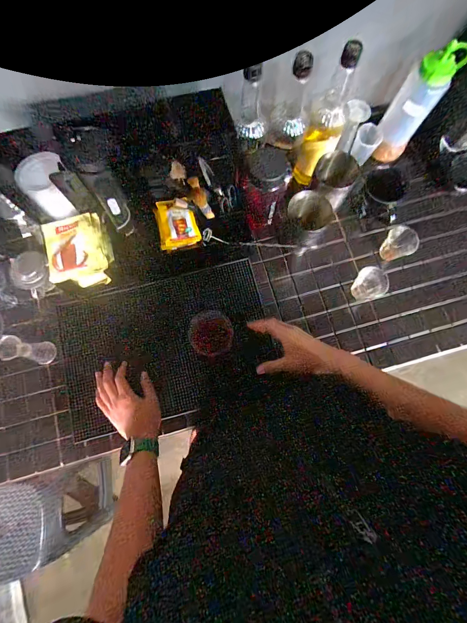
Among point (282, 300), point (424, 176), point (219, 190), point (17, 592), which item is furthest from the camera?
point (17, 592)

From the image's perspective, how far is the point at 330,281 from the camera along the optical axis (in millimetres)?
657

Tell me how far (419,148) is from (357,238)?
0.283 m

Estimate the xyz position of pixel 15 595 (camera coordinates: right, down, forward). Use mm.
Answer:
(-914, 1193, 1214)

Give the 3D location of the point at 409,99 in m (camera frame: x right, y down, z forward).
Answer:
(0.367, -0.444, 0.605)

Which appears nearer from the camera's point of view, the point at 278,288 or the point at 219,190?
the point at 219,190

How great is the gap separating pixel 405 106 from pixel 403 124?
36 mm

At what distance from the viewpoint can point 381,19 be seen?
67.0cm

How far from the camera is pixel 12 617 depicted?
1184 millimetres

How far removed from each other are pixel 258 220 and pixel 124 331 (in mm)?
372

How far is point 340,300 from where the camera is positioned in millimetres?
646

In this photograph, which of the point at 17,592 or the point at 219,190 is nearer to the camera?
the point at 219,190

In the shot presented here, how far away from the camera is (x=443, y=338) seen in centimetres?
58.6

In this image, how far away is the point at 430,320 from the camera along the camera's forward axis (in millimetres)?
605

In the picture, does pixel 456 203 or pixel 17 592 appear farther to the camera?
pixel 17 592

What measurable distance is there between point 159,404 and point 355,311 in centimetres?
45.6

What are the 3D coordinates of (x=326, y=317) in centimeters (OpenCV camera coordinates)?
(20.8, 1.4, 64.8)

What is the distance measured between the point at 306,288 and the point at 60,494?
104.6 centimetres

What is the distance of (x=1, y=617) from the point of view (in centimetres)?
115.8

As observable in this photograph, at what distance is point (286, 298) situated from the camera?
655 millimetres

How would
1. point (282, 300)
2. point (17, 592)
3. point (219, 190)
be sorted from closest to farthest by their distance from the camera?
point (219, 190) → point (282, 300) → point (17, 592)

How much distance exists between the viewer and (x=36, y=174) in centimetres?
50.7

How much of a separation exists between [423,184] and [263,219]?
44.9 centimetres
